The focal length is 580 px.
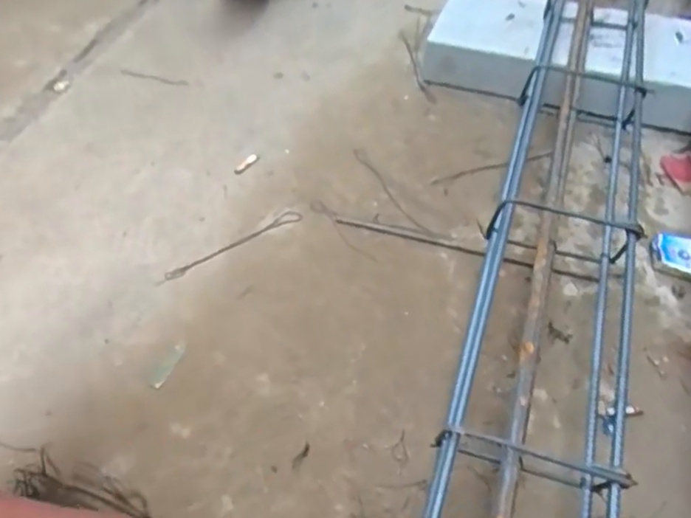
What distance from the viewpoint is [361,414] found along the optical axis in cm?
62.5

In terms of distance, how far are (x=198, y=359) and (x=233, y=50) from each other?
0.61m

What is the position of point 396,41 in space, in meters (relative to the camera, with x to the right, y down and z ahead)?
(0.090, -0.388, 1.042)

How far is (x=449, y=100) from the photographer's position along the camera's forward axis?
0.95 m

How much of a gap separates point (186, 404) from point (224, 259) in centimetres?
20.6

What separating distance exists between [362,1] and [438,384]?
780 mm

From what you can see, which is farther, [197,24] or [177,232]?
[197,24]

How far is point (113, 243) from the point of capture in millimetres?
754

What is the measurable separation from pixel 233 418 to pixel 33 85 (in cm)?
74.2

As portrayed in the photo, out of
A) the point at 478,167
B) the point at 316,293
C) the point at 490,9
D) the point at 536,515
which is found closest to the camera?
the point at 536,515

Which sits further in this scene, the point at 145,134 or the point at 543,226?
the point at 145,134

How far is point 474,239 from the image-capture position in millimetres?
764

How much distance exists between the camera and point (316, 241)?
0.78 metres

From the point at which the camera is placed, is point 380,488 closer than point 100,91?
Yes

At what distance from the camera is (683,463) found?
1.960 ft

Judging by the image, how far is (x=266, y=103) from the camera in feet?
3.06

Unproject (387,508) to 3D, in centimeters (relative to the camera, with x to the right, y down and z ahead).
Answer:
(4.0, 24.4, 57.0)

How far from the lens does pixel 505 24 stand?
931mm

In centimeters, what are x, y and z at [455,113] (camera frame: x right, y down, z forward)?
(17.2, -23.1, 92.7)

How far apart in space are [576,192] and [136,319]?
61.4 cm

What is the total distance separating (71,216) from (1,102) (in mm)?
315

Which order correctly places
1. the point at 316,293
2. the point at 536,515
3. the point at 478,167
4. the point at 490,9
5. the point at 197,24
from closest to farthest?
1. the point at 536,515
2. the point at 316,293
3. the point at 478,167
4. the point at 490,9
5. the point at 197,24

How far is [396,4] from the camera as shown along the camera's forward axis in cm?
109.1
